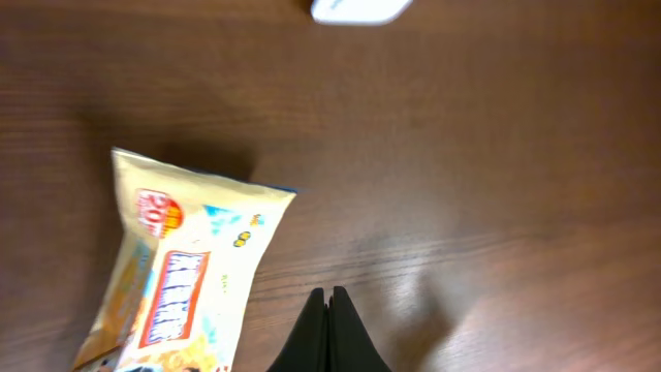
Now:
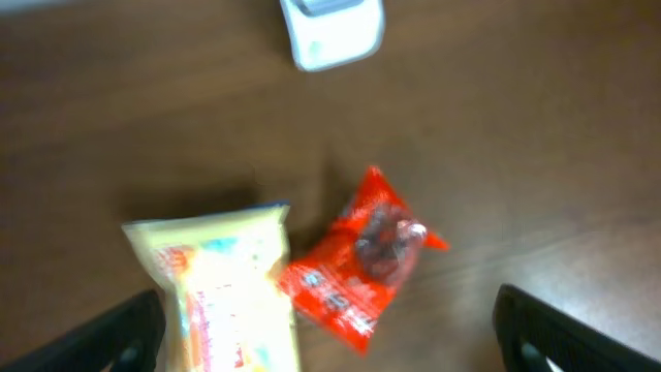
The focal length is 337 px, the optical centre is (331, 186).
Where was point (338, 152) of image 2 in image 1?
[328, 125]
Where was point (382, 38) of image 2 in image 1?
[400, 14]
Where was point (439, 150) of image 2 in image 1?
[419, 146]
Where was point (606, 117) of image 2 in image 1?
[547, 150]
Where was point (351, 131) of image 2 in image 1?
[346, 107]
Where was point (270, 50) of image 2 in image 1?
out of view
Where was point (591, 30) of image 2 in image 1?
[558, 71]
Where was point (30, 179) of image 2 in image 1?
out of view
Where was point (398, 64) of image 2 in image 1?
[405, 50]
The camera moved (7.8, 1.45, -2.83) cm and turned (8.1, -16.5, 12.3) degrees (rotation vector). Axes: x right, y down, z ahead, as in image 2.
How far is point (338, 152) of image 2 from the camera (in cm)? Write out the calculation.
Same point in image 1: (328, 125)
Lens distortion: small
With the camera's turn undone = (328, 125) rotated by (-8.1, 16.5, -12.3) degrees = (418, 163)
Parallax in x = 418 - 338 = 80 px
Pixels from centre = 418 - 331 = 87 px
Depth = (focal length * move right - pixels from centre * move ahead) / parallax = (337 * 7.8 - 87 * (-2.83)) / 80 = (2628.6 - (-246.21)) / 80 = 2874.81 / 80 = 35.9 cm
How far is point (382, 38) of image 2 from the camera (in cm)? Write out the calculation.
Same point in image 1: (400, 14)
Lens distortion: small
With the camera's turn undone = (400, 14) rotated by (-8.1, 16.5, -12.3) degrees = (465, 37)
Parallax in x = 465 - 382 = 83 px
Pixels from centre = 465 - 331 = 134 px
Depth = (focal length * move right - pixels from centre * move ahead) / parallax = (337 * 7.8 - 134 * (-2.83)) / 83 = (2628.6 - (-379.22)) / 83 = 3007.82 / 83 = 36.2 cm
